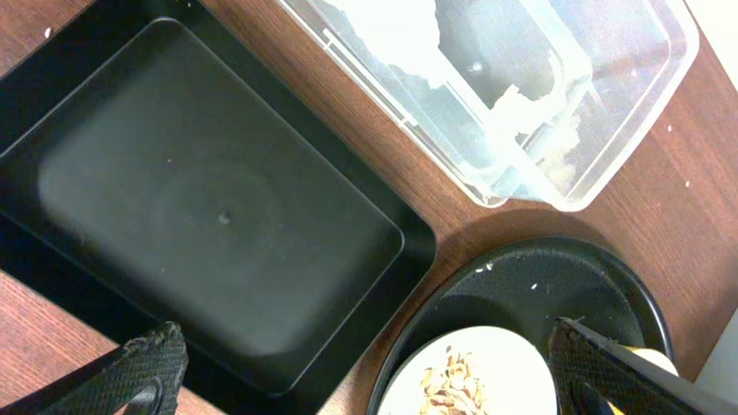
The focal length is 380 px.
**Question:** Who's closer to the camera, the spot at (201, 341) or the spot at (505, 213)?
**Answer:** The spot at (201, 341) is closer to the camera.

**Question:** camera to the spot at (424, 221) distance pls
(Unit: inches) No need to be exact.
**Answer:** The depth is 11 in.

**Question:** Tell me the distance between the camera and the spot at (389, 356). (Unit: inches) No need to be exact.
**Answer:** Somewhere near 12 in.

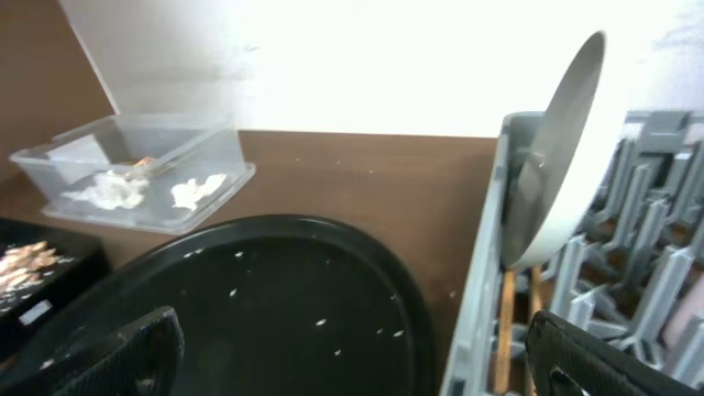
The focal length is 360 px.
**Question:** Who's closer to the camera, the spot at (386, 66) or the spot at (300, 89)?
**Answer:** The spot at (386, 66) is closer to the camera.

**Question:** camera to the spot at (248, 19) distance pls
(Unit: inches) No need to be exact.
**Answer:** The depth is 26 in.

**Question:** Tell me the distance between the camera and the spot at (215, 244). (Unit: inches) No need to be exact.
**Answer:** Somewhere near 17 in.

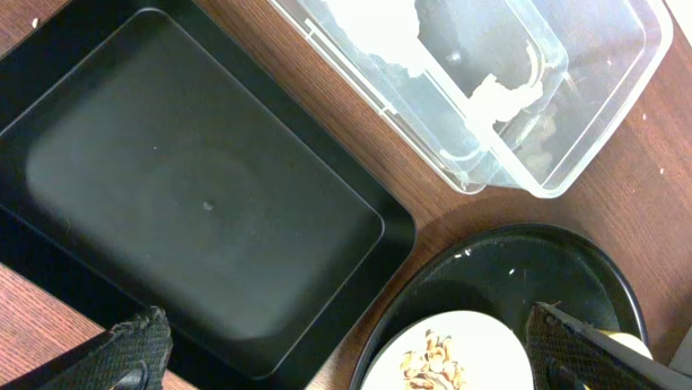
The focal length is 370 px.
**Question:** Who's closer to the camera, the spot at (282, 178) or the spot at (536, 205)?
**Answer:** The spot at (282, 178) is closer to the camera.

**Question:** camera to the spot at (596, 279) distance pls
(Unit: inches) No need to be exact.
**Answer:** The depth is 16 in.

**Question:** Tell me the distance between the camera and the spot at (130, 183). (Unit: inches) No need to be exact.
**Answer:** Somewhere near 10 in.

